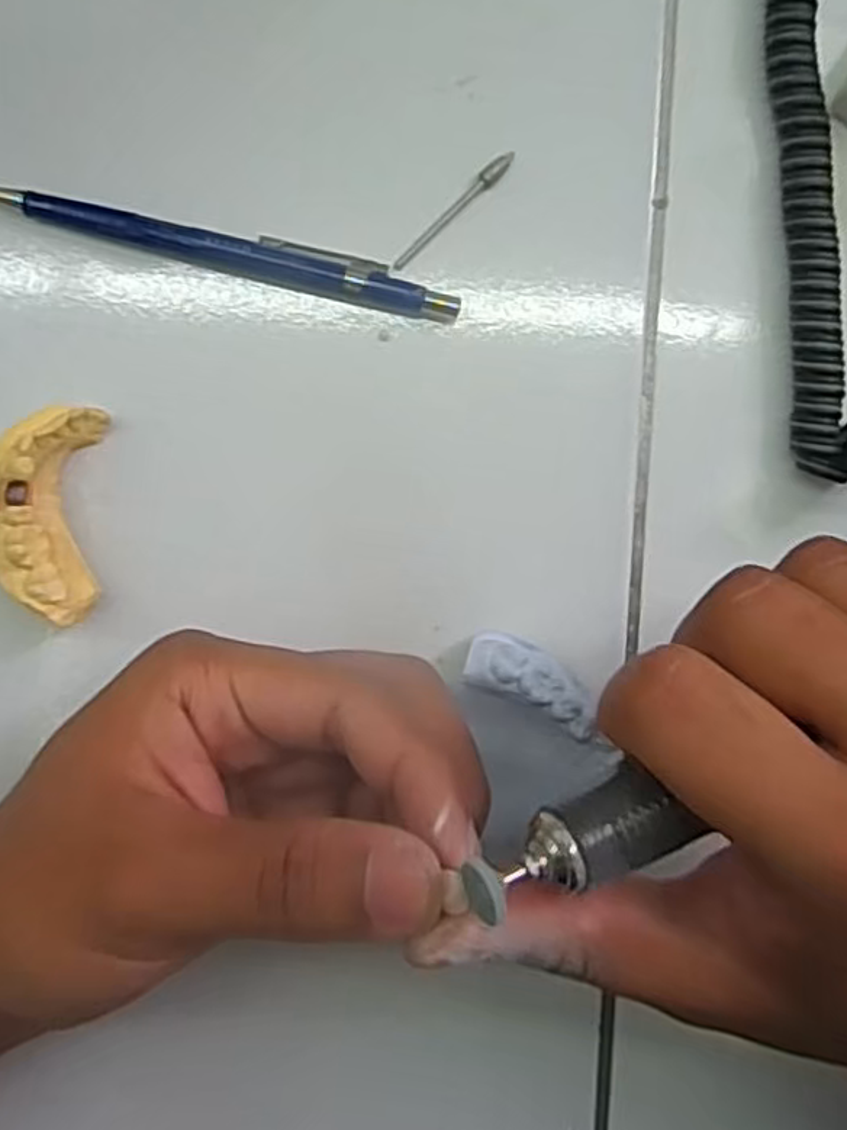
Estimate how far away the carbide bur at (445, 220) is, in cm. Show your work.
Endpoints: (391, 274), (513, 152)
True size ~ 4.9 cm
Size in pixels = sqrt((513 - 391)**2 + (274 - 152)**2) = 173 px
Focal length ~ 900 px
Depth = focal length * true size / size in pixels = 900 * 4.9 / 173 = 25.5 cm
